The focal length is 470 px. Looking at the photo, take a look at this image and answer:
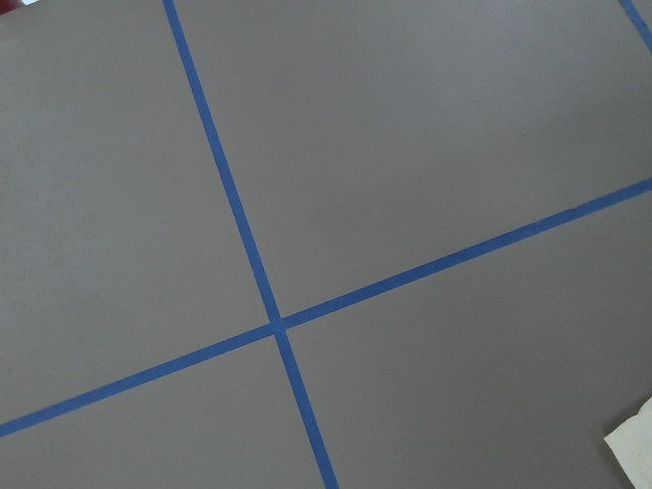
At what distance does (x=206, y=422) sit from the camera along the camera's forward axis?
1.249 ft

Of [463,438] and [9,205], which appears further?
[9,205]

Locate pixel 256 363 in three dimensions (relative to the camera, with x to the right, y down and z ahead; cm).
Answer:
(-5.8, 9.5, 38.8)

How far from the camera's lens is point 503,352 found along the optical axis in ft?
1.237

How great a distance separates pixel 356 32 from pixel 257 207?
193 millimetres

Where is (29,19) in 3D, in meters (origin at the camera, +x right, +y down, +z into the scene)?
(-0.302, -0.231, 0.477)

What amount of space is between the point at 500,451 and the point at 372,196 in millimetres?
227

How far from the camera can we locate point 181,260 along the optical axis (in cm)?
41.1

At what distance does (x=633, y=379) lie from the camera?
1.200 feet

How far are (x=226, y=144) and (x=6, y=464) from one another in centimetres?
32.4

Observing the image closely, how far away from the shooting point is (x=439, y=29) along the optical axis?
1.450 ft

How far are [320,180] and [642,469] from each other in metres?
0.333

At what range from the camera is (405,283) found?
1.293 feet

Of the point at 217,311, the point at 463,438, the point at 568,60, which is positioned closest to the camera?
the point at 463,438

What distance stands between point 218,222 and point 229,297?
68mm

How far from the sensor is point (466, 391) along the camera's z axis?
373mm

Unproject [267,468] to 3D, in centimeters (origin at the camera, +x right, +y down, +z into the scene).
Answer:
(-4.6, 17.3, 37.0)

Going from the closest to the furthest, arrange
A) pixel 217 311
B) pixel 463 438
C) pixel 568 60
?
pixel 463 438 → pixel 217 311 → pixel 568 60

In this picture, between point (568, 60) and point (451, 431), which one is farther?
point (568, 60)

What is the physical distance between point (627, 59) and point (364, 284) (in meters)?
0.312

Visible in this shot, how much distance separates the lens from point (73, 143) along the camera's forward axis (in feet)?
1.455

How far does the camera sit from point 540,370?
372mm
